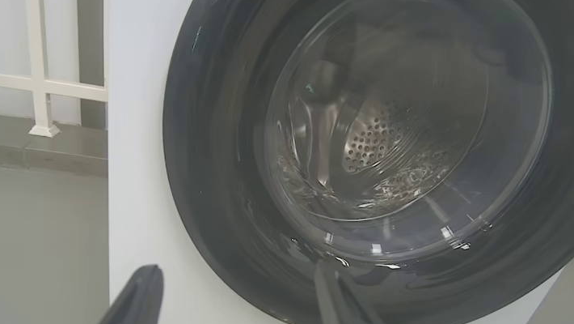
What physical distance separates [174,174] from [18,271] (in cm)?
55.0

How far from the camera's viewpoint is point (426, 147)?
478mm

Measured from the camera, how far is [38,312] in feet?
2.010

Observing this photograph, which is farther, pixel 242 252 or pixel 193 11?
pixel 242 252

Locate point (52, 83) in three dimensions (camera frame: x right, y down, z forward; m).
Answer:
(-0.627, -0.212, 1.031)

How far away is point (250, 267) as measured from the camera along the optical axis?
410 mm

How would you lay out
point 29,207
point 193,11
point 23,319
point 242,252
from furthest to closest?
point 29,207 → point 23,319 → point 242,252 → point 193,11

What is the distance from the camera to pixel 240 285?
41.4cm

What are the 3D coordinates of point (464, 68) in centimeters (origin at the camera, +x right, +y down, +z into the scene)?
(17.7, -9.3, 42.9)

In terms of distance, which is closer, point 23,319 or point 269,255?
point 269,255

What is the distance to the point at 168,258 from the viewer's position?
0.421 meters

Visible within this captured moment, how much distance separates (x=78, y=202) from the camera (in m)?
0.919

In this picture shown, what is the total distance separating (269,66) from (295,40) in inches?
1.23

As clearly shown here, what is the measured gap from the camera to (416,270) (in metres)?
0.458

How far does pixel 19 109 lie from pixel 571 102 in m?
1.280

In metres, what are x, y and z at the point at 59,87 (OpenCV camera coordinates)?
(-0.611, -0.200, 1.038)

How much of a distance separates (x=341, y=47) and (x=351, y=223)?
205mm

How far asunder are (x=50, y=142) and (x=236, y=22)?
0.944m

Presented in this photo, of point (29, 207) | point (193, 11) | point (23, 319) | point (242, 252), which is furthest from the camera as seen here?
point (29, 207)

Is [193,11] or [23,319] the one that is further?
[23,319]

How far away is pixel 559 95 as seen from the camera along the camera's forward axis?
398 mm

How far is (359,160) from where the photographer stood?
47.2 cm

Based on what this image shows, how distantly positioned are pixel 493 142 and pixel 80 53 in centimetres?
98.2
